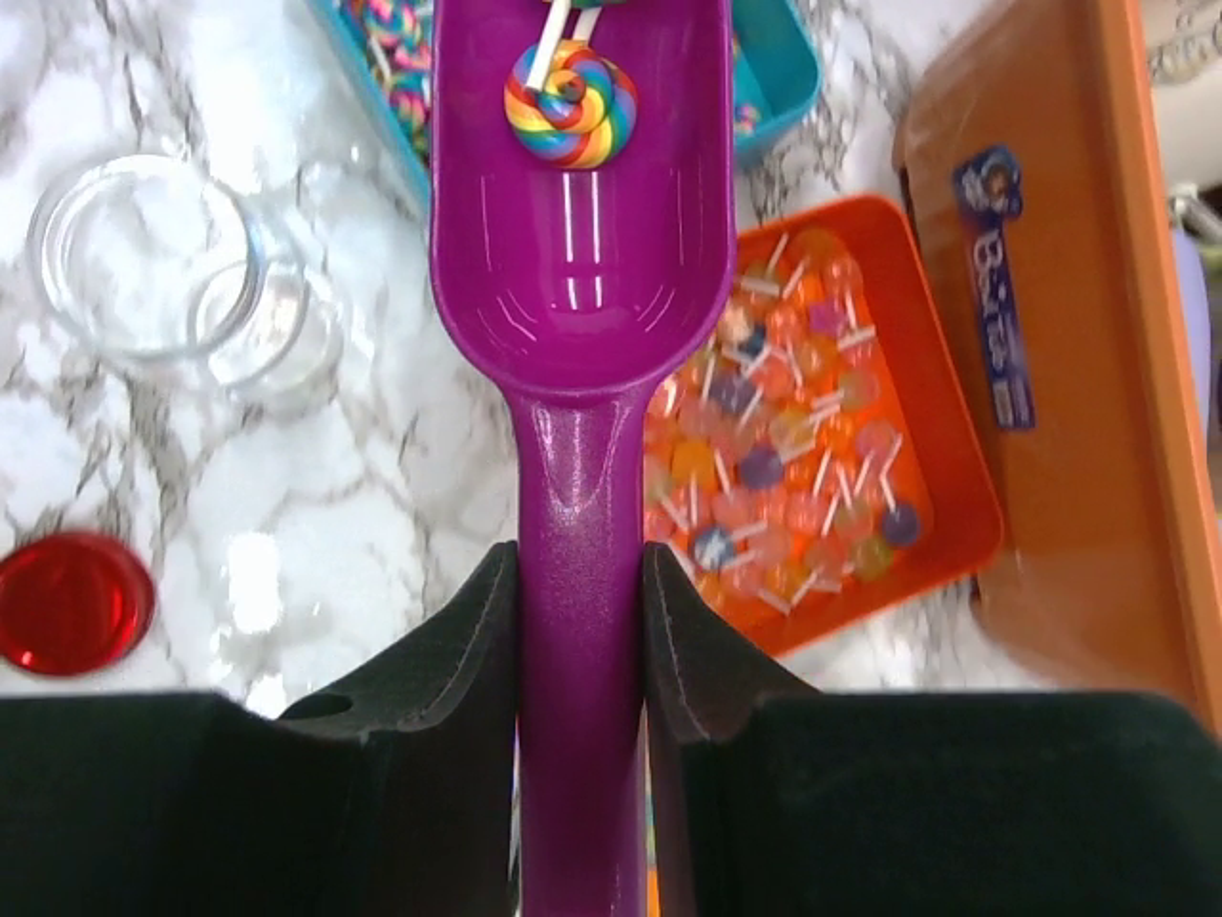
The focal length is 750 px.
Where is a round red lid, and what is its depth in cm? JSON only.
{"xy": [79, 597], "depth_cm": 32.3}
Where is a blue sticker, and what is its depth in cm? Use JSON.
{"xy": [990, 176], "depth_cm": 31.1}
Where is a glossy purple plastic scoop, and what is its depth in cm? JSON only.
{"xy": [579, 281], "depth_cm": 16.1}
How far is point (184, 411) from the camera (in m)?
0.338
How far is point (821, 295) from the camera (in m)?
0.388
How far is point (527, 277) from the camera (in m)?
0.159
